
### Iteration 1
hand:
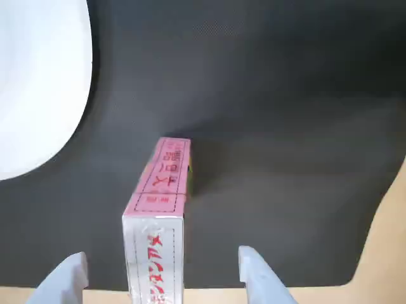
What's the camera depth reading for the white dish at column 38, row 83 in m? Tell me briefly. 0.17 metres.
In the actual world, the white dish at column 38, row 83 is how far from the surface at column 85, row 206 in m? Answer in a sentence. The distance is about 0.09 metres.
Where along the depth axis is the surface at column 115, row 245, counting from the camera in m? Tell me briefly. About 0.23 metres from the camera.

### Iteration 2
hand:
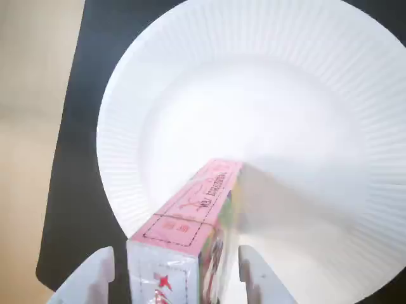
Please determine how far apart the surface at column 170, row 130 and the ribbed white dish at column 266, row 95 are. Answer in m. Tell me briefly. ~0.06 metres
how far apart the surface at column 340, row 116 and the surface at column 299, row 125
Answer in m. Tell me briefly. About 0.02 metres apart.
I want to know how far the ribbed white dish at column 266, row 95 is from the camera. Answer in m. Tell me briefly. 0.16 metres, roughly.
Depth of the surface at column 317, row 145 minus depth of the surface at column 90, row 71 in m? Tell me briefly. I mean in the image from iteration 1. 0.03 metres more distance.
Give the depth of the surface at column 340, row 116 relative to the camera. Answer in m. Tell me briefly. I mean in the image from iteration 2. Roughly 0.15 metres.
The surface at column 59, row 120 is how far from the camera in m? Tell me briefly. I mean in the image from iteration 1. Estimated at 0.18 metres.
